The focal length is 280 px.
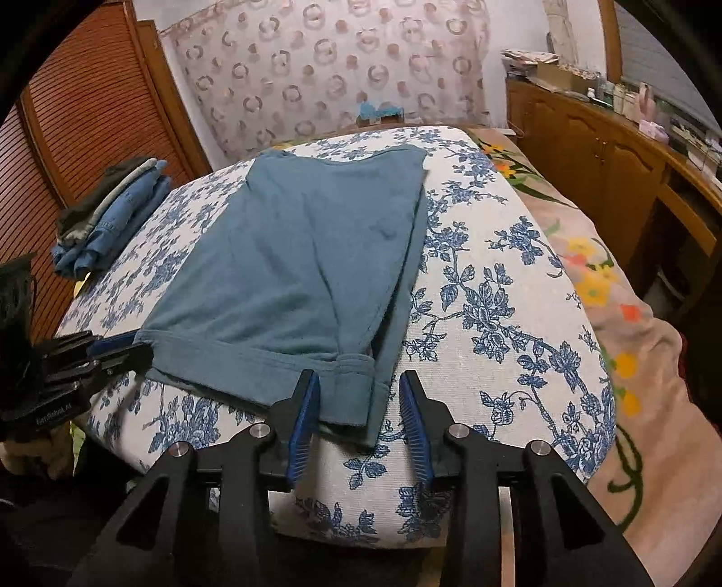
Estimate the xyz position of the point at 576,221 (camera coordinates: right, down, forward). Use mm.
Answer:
(599, -245, 586)

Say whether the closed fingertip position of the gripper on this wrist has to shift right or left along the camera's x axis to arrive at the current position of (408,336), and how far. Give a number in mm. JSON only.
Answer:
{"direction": "right", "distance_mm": 30}

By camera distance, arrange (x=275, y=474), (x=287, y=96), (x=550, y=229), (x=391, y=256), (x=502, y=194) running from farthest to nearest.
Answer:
(x=287, y=96) → (x=550, y=229) → (x=502, y=194) → (x=391, y=256) → (x=275, y=474)

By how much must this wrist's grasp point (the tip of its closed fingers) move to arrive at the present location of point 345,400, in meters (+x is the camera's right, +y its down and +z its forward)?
(-0.008, 0.011, 0.012)

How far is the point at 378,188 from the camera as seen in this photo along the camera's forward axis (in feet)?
0.921

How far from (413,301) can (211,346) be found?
0.148m

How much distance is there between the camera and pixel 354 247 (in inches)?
8.94

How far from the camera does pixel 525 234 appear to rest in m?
0.216

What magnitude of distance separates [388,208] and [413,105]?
202.7cm

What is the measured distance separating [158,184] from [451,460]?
2.213ft

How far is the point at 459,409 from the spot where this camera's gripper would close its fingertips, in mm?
58

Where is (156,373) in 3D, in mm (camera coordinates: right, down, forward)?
(-170, 54, 188)

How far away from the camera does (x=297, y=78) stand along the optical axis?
1.504 m

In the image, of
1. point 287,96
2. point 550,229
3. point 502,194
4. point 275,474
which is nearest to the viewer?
point 275,474

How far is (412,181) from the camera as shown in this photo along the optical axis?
276mm

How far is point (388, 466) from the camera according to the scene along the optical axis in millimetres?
132

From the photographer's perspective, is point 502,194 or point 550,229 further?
point 550,229

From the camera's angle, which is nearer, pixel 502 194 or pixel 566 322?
pixel 566 322

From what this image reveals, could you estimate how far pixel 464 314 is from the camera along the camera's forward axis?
178mm

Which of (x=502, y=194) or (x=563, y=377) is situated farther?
(x=502, y=194)

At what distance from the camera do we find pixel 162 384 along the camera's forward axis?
0.189 metres

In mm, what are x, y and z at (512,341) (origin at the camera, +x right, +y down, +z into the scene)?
(95, 20, 158)

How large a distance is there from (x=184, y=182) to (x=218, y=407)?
55.00 inches

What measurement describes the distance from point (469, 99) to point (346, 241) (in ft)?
7.107

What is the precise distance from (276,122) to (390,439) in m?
2.324

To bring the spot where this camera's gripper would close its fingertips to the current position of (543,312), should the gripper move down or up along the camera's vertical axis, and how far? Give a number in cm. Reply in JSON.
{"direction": "up", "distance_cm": 3.4}

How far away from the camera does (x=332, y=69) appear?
146.4 centimetres
